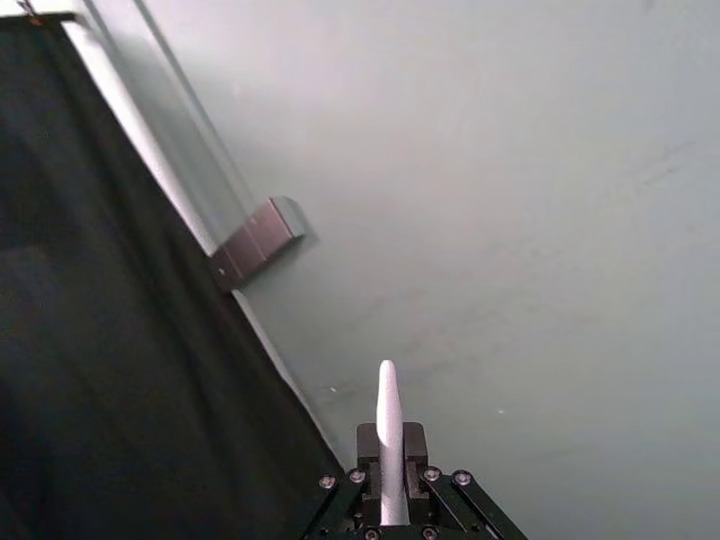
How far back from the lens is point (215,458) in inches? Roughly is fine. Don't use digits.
Thirty-five inches

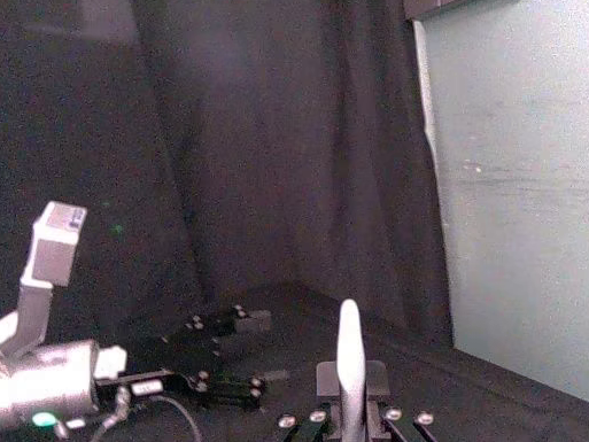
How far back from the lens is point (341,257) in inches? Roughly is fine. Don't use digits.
Thirty-six inches

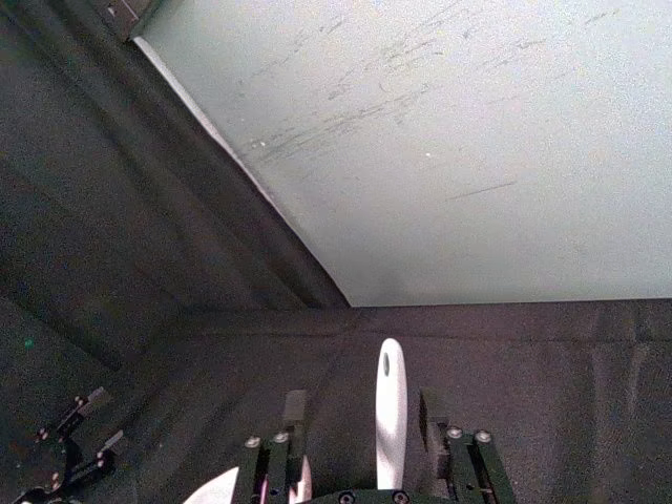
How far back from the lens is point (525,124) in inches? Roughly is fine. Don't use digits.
Twenty-two inches

